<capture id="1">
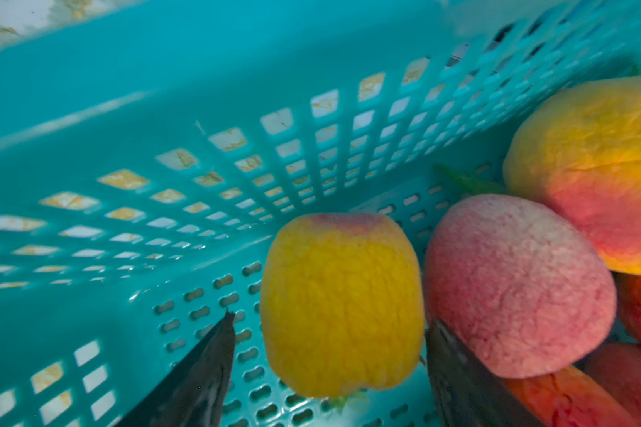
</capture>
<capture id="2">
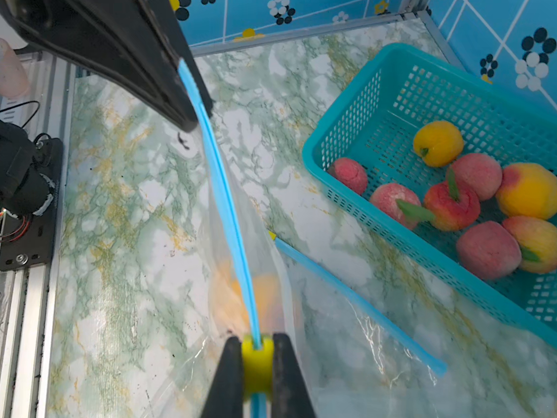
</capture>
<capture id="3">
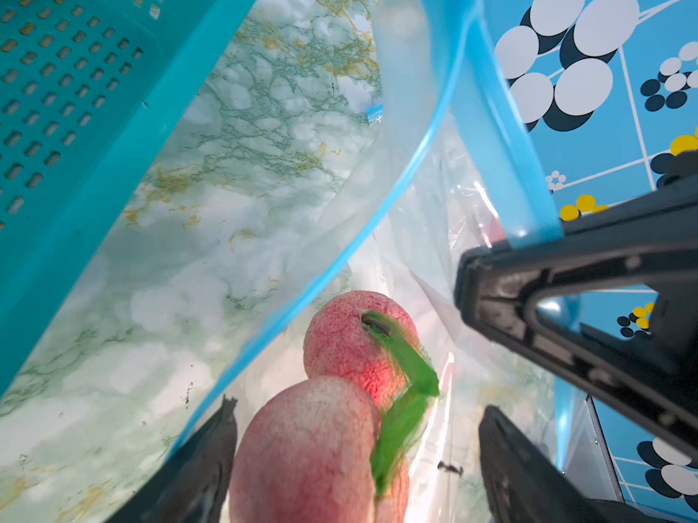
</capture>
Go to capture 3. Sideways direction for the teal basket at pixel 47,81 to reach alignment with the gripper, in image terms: right.
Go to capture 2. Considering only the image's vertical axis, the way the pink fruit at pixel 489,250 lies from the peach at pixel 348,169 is down.
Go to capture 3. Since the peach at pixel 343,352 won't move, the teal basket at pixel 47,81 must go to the right in the image to meet it.
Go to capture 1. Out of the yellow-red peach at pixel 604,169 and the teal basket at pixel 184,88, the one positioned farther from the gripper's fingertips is the yellow-red peach.
